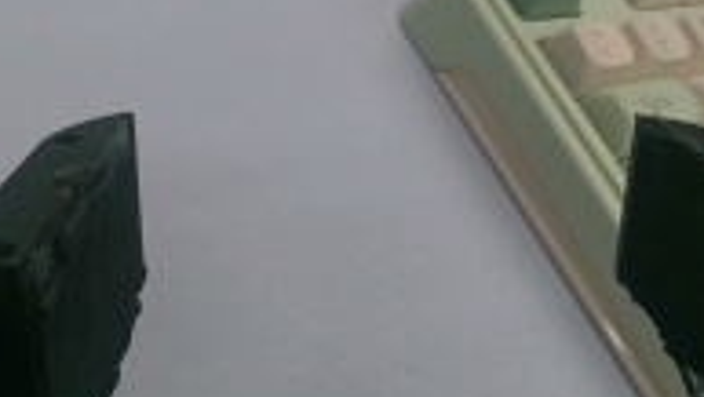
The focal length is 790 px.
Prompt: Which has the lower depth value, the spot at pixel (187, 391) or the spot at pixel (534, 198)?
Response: spot at pixel (187, 391)

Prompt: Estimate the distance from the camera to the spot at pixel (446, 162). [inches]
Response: 8.3

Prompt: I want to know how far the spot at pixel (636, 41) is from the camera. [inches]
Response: 8.0

